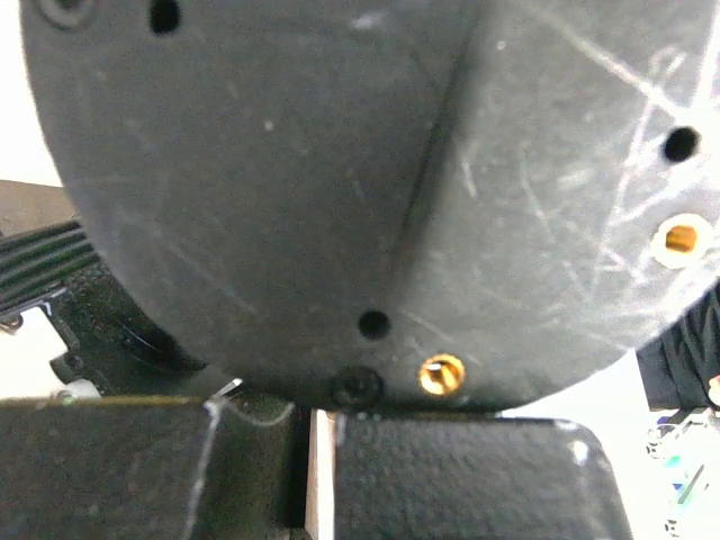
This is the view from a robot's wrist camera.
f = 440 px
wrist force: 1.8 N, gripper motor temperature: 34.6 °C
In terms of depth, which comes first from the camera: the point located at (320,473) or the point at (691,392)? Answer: The point located at (320,473)
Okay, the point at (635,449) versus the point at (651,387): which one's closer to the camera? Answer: The point at (635,449)
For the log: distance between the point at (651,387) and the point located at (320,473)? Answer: ~41.0 inches
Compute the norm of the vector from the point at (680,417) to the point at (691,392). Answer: ~3.5 inches
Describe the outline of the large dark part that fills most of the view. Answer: round
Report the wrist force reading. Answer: 1.8 N
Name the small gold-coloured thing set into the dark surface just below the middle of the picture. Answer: a brass threaded insert
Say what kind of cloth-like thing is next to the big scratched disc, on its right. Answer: black fabric
